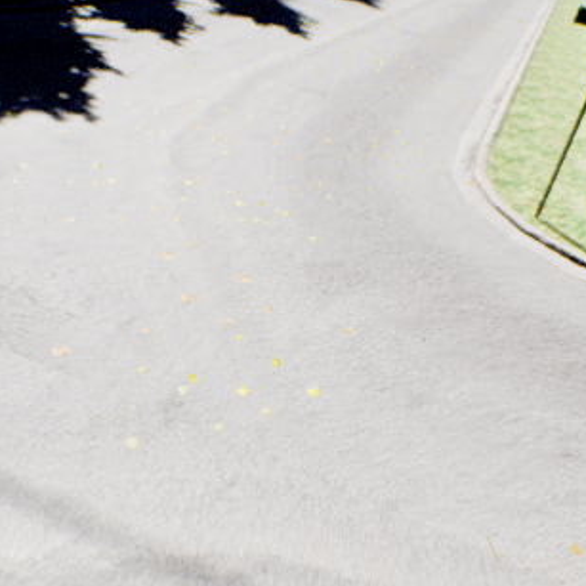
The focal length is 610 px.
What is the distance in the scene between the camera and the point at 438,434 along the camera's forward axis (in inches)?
179

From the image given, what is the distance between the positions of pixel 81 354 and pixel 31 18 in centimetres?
964

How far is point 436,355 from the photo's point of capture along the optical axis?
536 centimetres

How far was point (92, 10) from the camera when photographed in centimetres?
1331

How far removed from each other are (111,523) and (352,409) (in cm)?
191

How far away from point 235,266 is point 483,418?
275 cm

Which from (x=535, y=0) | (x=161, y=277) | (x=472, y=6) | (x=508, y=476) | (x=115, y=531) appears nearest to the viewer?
(x=115, y=531)

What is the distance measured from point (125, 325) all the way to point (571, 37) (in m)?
23.2

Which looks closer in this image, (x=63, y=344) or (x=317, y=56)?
(x=63, y=344)

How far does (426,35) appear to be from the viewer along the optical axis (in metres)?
17.9

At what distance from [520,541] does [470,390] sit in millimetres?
1444

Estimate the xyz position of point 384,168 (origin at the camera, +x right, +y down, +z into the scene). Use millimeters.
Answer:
(1350, -1759, 8814)

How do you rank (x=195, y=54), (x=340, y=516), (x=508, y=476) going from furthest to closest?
(x=195, y=54) > (x=508, y=476) > (x=340, y=516)

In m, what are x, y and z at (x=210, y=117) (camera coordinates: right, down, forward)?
(-1.17, -2.56, 9.29)

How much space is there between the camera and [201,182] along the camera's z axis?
7442 millimetres

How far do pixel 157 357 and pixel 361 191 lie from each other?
4.19m

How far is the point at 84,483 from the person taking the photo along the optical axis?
376 centimetres

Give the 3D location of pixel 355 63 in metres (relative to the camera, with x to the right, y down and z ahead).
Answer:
(1.44, -4.98, 13.63)

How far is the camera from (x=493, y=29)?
69.2ft

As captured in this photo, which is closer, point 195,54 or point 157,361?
point 157,361

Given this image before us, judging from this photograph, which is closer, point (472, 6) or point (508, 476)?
point (508, 476)

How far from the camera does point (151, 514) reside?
11.9ft

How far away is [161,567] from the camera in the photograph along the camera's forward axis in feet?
11.0
